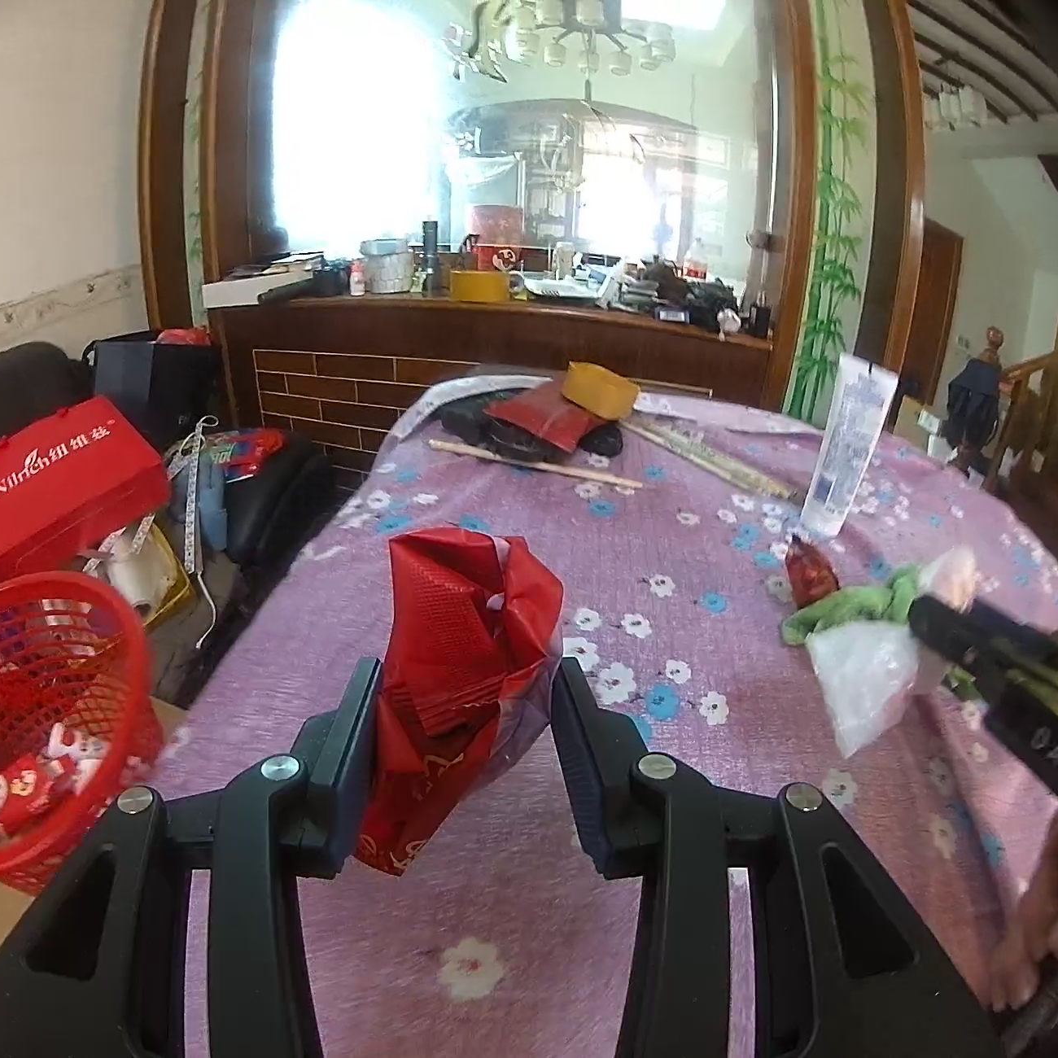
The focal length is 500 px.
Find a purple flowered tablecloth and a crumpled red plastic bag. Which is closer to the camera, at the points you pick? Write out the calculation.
Purple flowered tablecloth: at (553, 950), depth ≈ 13.4 cm
Crumpled red plastic bag: at (465, 652), depth ≈ 10.0 cm
Comparison: 10.0 < 13.4
Answer: crumpled red plastic bag
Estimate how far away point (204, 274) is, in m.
0.948
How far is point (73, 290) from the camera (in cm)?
93.5
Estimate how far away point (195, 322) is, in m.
1.165
